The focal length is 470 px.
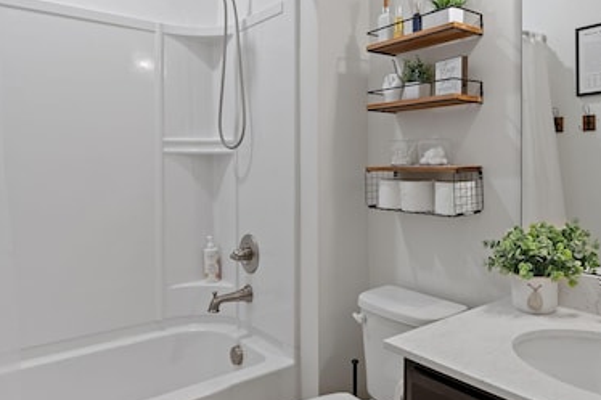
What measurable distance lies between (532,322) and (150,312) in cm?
192

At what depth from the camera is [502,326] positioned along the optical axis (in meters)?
1.18

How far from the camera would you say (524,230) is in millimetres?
1391

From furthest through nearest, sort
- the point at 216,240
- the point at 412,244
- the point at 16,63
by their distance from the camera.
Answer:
1. the point at 216,240
2. the point at 16,63
3. the point at 412,244

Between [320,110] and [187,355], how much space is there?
1457 mm

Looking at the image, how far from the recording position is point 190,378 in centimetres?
248

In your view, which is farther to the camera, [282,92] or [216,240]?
[216,240]

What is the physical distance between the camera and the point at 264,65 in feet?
7.21

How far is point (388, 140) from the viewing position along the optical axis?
1.91 meters

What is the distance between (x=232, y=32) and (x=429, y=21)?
1.26 metres

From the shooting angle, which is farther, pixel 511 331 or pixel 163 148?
pixel 163 148

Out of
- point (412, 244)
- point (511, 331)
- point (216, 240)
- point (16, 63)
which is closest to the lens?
point (511, 331)

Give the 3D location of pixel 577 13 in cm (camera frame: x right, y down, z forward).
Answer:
(80, -54, 126)

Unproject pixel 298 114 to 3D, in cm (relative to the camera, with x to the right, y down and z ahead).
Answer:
(0, -35, 196)

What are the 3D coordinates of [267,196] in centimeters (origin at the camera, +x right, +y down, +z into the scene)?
(-14, -2, 216)

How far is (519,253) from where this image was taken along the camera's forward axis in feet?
4.13

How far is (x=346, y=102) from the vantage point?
1.93 m

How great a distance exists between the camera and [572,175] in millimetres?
1300

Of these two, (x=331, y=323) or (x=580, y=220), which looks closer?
(x=580, y=220)

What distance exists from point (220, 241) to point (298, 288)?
824mm

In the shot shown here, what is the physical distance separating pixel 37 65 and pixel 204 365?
159 centimetres

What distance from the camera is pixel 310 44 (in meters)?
1.89

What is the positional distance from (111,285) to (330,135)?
52.3 inches
